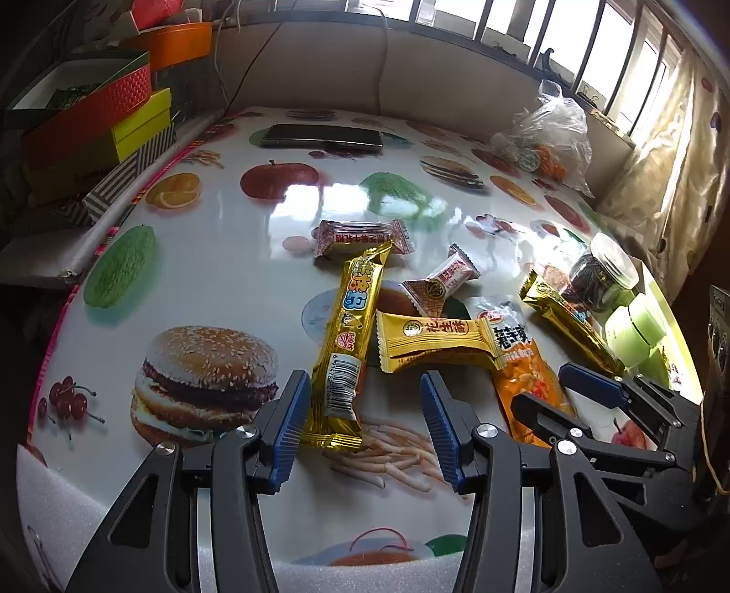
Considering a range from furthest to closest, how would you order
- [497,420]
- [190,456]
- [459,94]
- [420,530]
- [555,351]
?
[459,94], [555,351], [497,420], [420,530], [190,456]

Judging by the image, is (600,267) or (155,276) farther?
(600,267)

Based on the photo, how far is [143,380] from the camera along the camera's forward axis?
12.6 cm

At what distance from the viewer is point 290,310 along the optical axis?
0.17m

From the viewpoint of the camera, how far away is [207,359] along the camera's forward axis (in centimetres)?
14.3

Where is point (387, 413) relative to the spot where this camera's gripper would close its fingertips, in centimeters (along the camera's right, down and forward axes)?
(1.4, 2.3, 1.5)

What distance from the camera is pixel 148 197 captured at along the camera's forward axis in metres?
0.22

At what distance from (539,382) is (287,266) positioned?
0.639 ft

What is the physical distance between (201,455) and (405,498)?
10.3 cm

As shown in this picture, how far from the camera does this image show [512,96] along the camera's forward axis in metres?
0.42

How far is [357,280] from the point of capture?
163 mm

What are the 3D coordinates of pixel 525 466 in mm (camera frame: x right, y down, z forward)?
(47, 47, 62)

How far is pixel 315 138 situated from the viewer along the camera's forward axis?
0.32m

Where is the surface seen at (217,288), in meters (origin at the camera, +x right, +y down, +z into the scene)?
(-0.098, -0.012, 0.172)

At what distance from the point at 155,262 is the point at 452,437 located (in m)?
0.23

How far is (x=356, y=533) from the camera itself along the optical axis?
104mm

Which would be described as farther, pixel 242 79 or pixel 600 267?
pixel 242 79

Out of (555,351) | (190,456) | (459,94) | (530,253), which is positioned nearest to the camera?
(190,456)

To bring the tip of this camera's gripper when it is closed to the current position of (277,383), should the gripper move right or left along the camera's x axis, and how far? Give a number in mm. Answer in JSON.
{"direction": "left", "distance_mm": 46}

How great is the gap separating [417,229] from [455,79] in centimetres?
45.4

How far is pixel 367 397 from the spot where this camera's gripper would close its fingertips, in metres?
0.02

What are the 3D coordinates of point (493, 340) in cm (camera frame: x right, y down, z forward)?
(8.3, 2.2, 16.4)

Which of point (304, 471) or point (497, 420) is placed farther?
point (497, 420)

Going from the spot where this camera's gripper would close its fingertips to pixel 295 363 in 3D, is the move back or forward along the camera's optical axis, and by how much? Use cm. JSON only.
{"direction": "forward", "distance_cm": 2.2}

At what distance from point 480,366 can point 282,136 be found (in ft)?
1.16

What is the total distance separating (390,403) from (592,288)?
0.792 ft

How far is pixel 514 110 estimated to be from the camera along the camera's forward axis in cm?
44.6
